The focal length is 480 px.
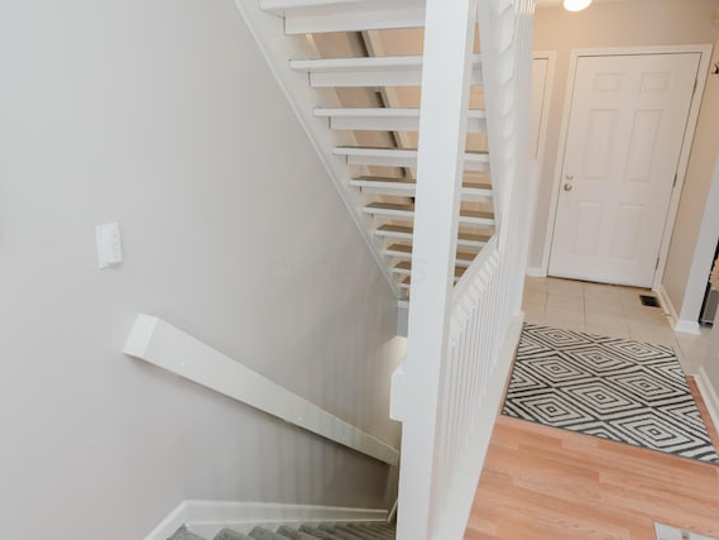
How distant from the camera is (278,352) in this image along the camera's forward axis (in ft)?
7.20

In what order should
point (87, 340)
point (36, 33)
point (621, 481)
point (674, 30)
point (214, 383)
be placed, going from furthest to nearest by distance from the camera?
point (674, 30) > point (621, 481) > point (214, 383) > point (87, 340) > point (36, 33)

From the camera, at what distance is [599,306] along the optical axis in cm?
404

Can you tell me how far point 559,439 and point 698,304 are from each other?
6.78 feet

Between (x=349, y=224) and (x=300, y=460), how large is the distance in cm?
128

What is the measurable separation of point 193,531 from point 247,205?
3.93 ft

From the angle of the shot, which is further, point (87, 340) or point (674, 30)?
point (674, 30)

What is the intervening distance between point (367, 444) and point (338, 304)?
3.26ft

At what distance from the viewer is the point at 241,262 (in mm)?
1843

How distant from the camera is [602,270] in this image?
4.69 meters

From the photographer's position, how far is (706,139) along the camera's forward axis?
3695 millimetres

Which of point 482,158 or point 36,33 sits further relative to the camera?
point 482,158

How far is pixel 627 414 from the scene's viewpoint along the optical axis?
2442 millimetres

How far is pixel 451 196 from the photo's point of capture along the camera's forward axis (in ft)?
3.57

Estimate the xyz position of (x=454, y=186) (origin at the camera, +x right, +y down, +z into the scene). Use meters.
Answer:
(0.21, -0.19, 1.09)

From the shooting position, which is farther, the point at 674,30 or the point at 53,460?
the point at 674,30

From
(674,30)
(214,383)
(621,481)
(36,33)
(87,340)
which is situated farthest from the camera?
(674,30)

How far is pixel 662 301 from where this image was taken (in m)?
4.19

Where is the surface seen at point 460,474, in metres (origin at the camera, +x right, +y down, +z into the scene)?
(0.39, 0.80, 1.90)

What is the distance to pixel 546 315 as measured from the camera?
3.79m

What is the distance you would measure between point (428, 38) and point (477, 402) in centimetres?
162

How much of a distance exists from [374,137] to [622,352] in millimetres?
2086

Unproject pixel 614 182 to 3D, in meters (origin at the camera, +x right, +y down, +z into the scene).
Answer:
(2.31, -0.79, 4.46)
